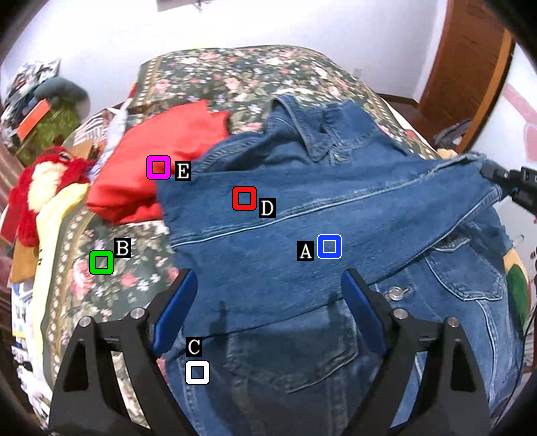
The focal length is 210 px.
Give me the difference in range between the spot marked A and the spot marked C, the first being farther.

Roughly 6cm.

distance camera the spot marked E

Its depth is about 24cm.

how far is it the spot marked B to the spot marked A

The distance is about 29cm.

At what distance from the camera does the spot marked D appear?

About 24cm from the camera.

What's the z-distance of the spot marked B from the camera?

The spot marked B sits about 21cm away.

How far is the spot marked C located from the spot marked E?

24cm

